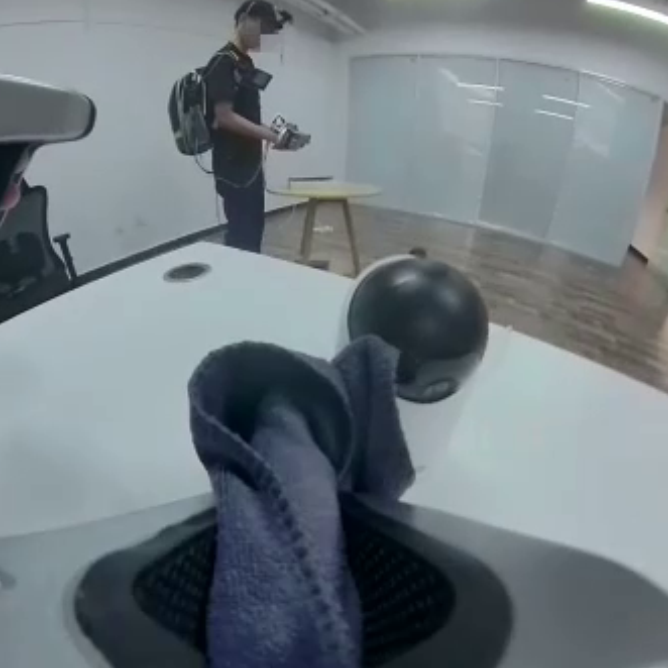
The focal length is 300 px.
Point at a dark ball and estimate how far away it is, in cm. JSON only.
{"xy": [418, 329], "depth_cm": 10.7}
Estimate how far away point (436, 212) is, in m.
3.867
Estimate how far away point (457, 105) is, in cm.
302.2
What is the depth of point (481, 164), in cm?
322.8
